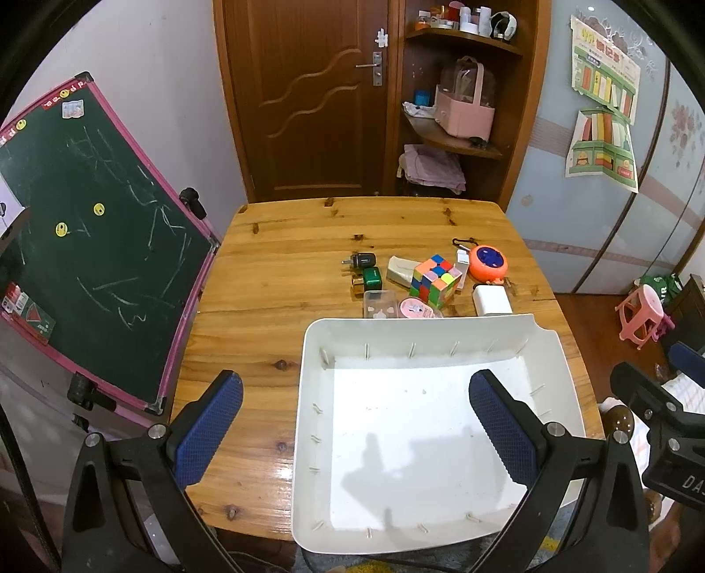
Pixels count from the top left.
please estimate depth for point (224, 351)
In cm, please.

36.9

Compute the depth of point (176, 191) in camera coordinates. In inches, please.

32.8

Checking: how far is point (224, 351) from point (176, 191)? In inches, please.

32.7

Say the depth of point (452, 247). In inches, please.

19.8

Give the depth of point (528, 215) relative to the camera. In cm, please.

89.1

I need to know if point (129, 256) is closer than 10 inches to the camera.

no

